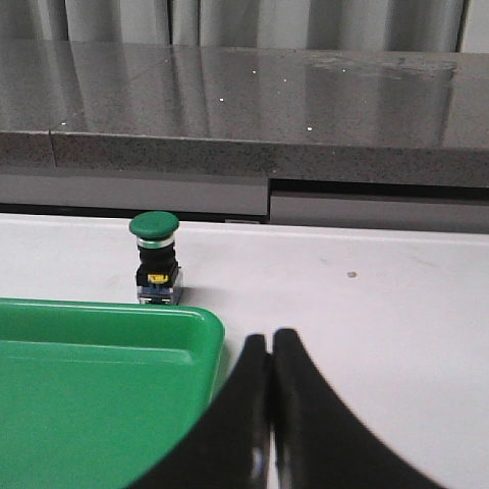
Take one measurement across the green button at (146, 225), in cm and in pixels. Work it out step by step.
True size ~ 3.7 cm
Edges: (129, 225), (178, 225)
Apparent size = 178 - 129 = 49 px
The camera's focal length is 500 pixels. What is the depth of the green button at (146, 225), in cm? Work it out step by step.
Distance = focal length * true size / apparent size = 500 * 3.7 / 49 = 37.8 cm
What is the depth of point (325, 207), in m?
0.55
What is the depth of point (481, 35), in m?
0.96
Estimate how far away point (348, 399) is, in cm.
33.8
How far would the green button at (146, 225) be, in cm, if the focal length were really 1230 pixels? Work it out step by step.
Distance = focal length * true size / apparent size = 1230 * 3.7 / 49 = 92.9 cm
